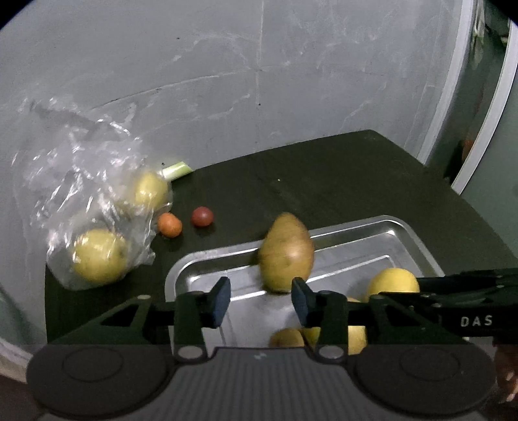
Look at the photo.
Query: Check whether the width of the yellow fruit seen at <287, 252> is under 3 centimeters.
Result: No
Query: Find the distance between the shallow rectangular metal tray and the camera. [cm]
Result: Approx. 26.6 centimeters
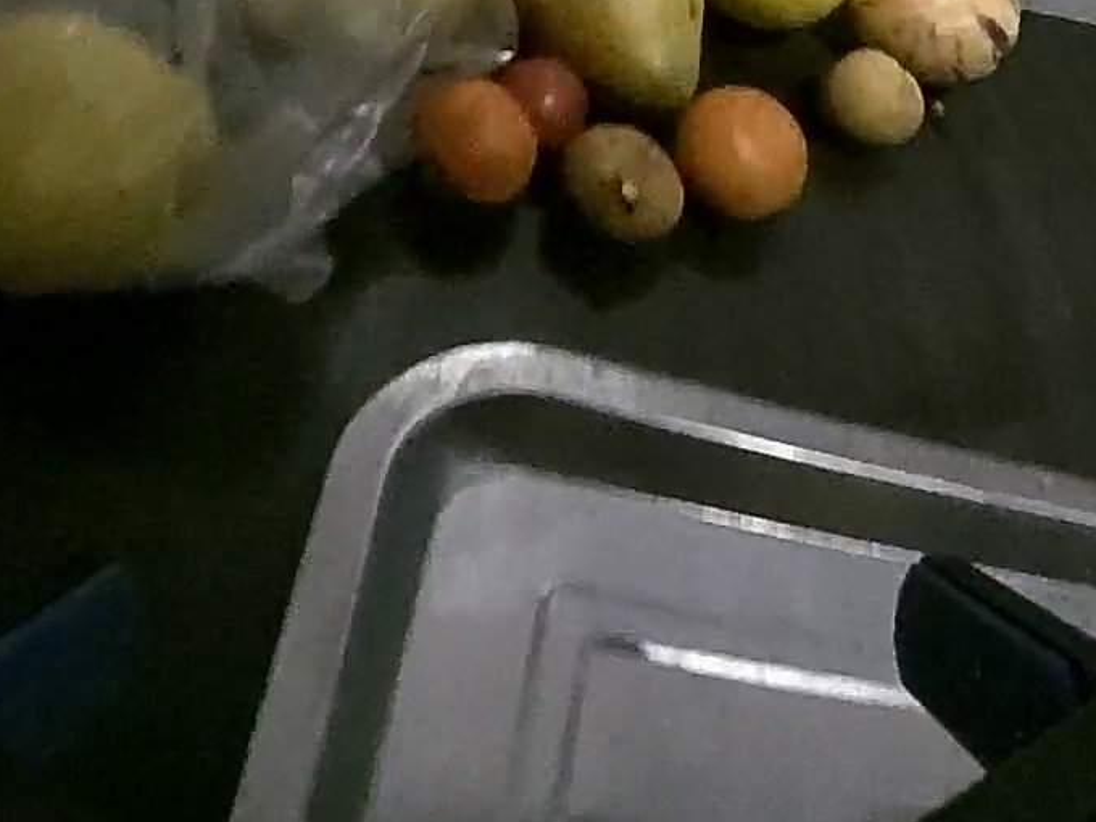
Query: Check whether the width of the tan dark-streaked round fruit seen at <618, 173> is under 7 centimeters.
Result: Yes
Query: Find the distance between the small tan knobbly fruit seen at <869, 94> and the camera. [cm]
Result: Approx. 30.6 centimeters
